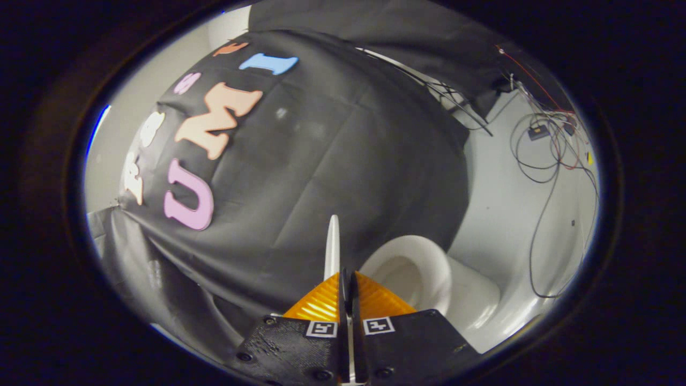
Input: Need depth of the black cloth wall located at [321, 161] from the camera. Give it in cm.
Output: around 55.7 centimeters
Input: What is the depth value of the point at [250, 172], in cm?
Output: around 54.6 centimeters
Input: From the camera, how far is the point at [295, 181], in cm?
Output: around 55.6 centimeters
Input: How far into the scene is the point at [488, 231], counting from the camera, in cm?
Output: around 52.7 centimeters
